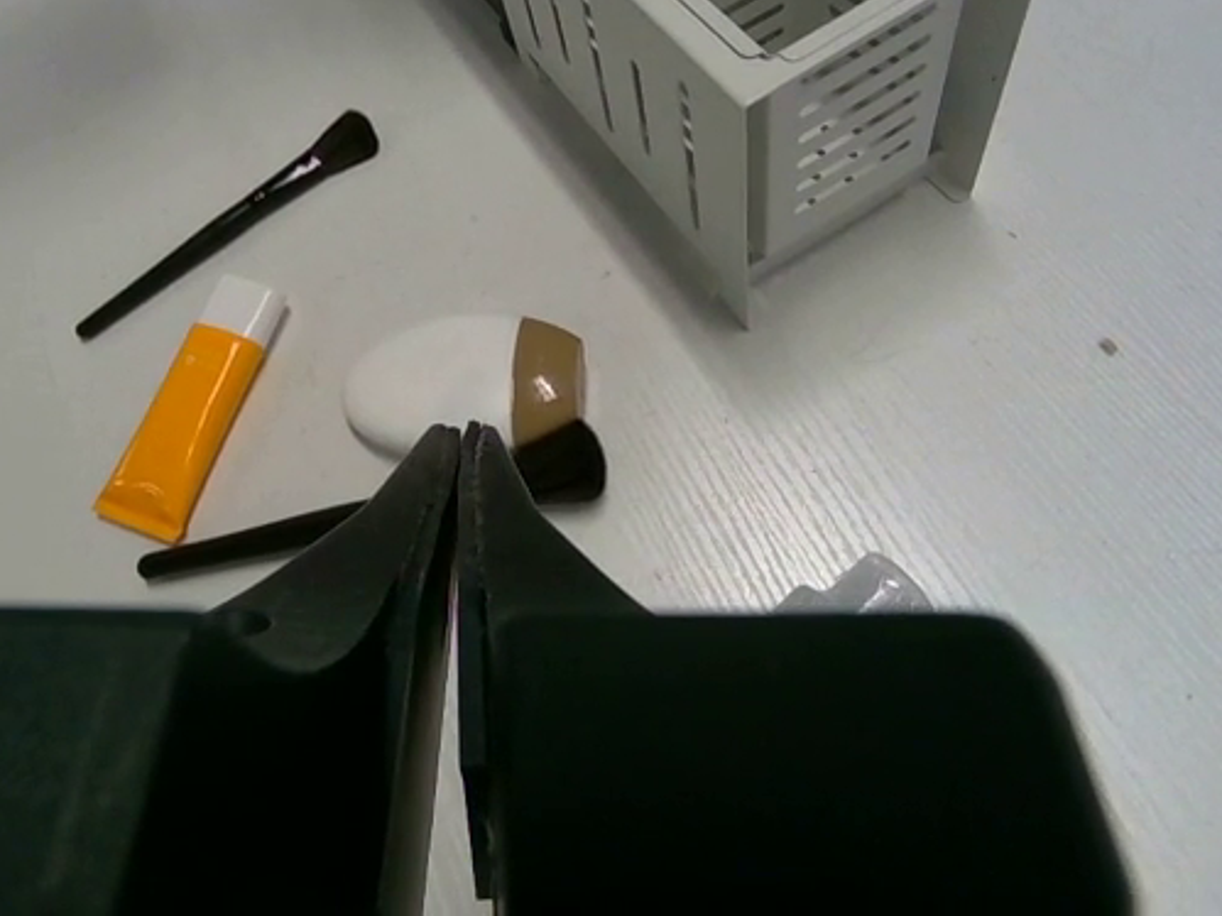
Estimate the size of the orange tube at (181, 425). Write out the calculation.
Physical span ≈ 11.5 cm
Edges: (134, 529), (247, 282)
Span in the image = √((247 − 134)² + (529 − 282)²) = 272 px
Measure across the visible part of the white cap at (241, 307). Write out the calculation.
Physical span ≈ 3.2 cm
Edges: (211, 295), (277, 322)
Span in the image = √((277 − 211)² + (322 − 295)²) = 71 px
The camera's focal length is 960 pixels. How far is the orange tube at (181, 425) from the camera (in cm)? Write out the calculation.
Depth = focal length × physical span ÷ span in the image = 960 × 11.5 ÷ 272 = 40.6 cm
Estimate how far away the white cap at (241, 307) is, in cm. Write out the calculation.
Depth = focal length × physical span ÷ span in the image = 960 × 3.2 ÷ 71 = 43.3 cm
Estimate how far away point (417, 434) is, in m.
0.37
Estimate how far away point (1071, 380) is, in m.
0.34
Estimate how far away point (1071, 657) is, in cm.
29.9
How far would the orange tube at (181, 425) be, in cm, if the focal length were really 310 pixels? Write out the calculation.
Depth = focal length × physical span ÷ span in the image = 310 × 11.5 ÷ 272 = 13.1 cm
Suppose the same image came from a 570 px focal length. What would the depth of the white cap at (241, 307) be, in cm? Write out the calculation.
Depth = focal length × physical span ÷ span in the image = 570 × 3.2 ÷ 71 = 25.7 cm
